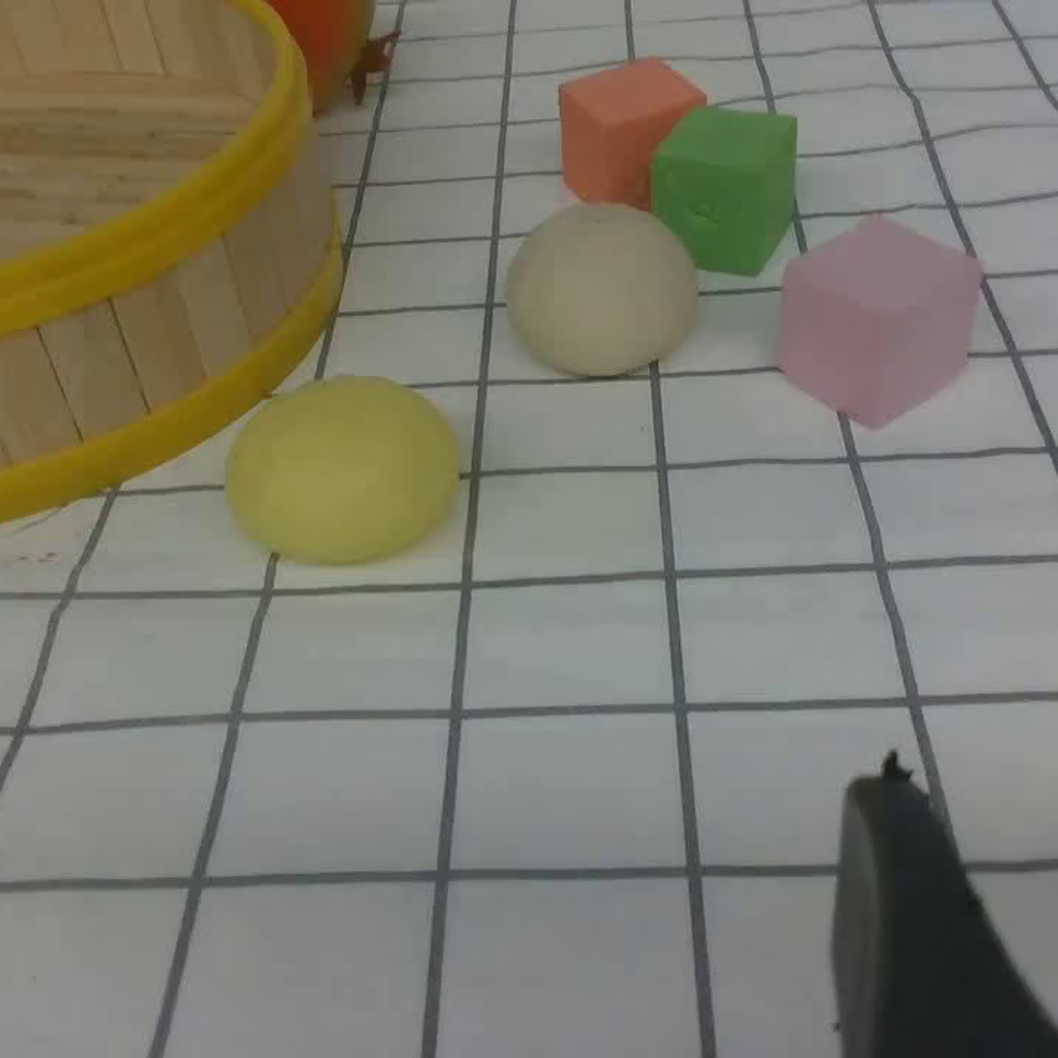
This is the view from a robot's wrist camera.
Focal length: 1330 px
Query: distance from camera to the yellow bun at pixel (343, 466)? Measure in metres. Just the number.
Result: 0.316
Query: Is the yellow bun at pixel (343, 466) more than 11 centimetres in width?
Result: nope
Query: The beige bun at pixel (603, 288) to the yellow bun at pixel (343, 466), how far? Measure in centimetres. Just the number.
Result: 9.5
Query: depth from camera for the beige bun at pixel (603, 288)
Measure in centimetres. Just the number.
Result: 36.2
